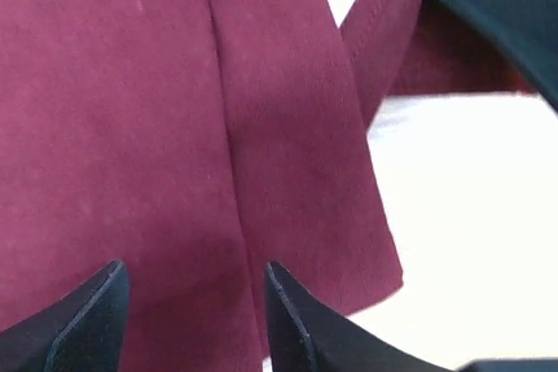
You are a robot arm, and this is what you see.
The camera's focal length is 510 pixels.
To center on the maroon cloth at 53,84, the arm must translate left.
Along where the gripper points, the separation between its tips and the maroon cloth at 53,84 is 4.0 centimetres.
